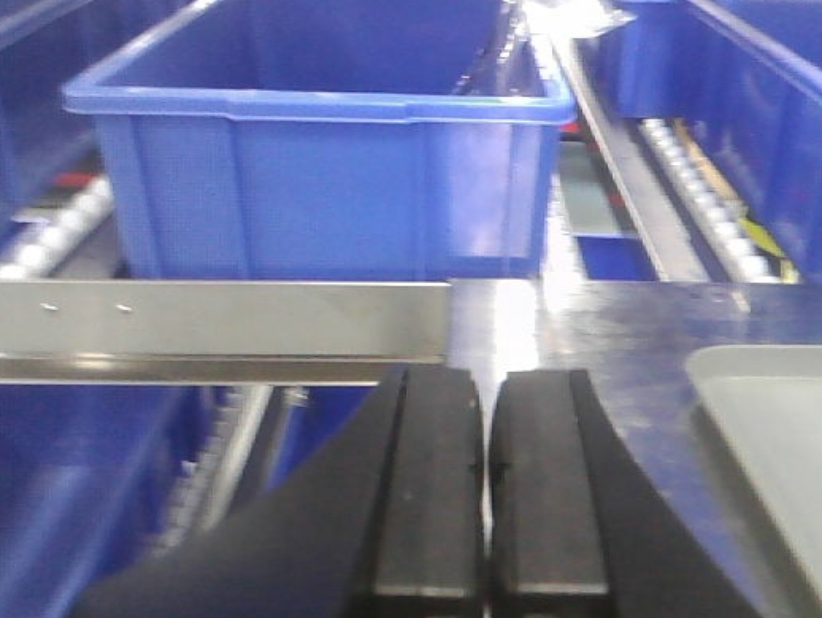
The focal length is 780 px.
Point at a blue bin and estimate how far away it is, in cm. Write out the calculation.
Pixel: (302, 129)
Edge pixels: (97, 126), (557, 130)
Apparent size = √((557 − 97)² + (130 − 126)²) = 460 px
Actual size ≈ 32.0 cm
Depth = focal length × actual size / apparent size = 780 × 32.0 / 460 = 54.3 cm
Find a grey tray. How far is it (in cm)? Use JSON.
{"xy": [789, 407], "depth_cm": 41.2}
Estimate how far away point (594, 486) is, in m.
0.089
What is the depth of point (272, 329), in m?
0.602
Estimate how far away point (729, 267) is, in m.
0.709
